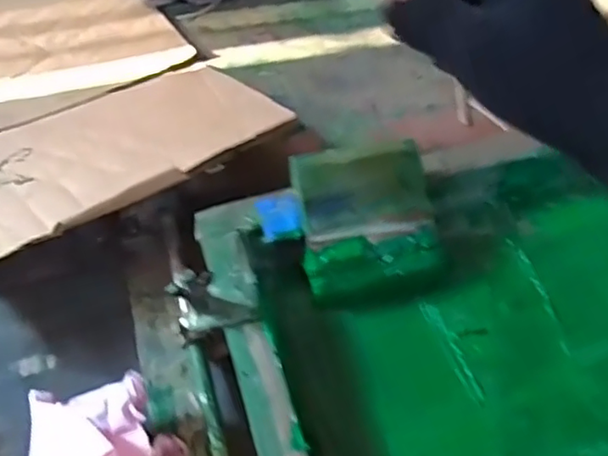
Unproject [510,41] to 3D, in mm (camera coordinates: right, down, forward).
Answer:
(99, -88, 269)

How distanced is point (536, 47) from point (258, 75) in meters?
0.390

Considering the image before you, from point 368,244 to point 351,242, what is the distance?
1.3 cm

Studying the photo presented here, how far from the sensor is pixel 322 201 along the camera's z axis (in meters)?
0.428

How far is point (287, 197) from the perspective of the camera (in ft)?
1.490

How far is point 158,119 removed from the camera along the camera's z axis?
0.521 m

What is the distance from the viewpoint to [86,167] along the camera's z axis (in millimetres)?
478

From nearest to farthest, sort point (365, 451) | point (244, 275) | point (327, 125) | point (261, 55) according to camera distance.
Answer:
point (365, 451), point (244, 275), point (327, 125), point (261, 55)

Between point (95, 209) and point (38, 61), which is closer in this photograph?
point (95, 209)

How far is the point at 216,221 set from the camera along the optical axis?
438 millimetres

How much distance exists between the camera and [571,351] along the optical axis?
1.338ft

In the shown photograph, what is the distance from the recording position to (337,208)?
0.431 metres

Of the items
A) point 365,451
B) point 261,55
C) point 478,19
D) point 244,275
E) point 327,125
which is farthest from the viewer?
point 261,55

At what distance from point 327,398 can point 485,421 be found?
11.1 centimetres

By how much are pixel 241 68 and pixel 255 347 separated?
1.123ft

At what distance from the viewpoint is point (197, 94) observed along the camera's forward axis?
1.806 feet

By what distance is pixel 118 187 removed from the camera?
17.68 inches

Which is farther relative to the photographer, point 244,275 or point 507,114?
point 244,275

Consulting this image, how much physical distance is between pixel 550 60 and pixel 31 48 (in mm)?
559

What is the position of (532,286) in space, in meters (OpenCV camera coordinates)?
(0.183, 0.047, 0.440)

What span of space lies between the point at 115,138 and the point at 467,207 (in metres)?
0.308

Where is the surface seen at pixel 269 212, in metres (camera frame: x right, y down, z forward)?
(-0.025, -0.011, 0.445)

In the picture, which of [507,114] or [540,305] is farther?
[540,305]
